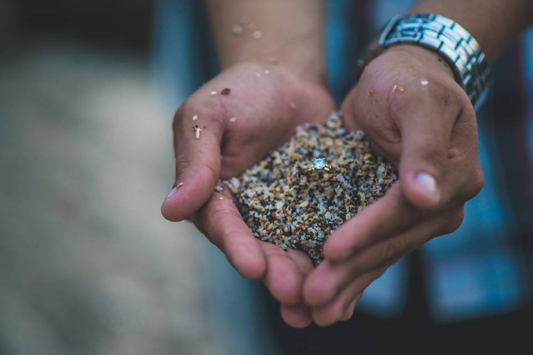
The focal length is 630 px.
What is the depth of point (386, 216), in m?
0.28
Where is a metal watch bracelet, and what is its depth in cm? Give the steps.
Location: (445, 46)
Edges: (391, 19), (491, 77)
Apparent size = √((491 − 391)² + (77 − 19)²) = 116 px
Actual size ≈ 6.5 cm
Depth = focal length × actual size / apparent size = 630 × 6.5 / 116 = 35.3 cm
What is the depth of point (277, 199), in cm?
34.4
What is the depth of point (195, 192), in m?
0.32
